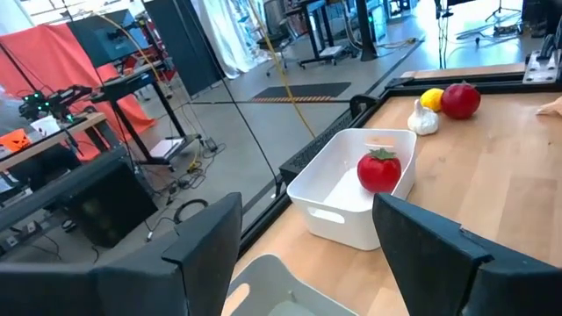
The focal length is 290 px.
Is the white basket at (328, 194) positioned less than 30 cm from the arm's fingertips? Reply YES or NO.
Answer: NO
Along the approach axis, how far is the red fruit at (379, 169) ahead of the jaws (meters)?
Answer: approximately 0.282 m
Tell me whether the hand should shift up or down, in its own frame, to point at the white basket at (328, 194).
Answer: down
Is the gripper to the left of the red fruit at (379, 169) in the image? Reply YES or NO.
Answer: YES
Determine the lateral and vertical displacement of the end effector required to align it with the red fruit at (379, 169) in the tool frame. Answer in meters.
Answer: 0.127 m right, then 0.096 m down
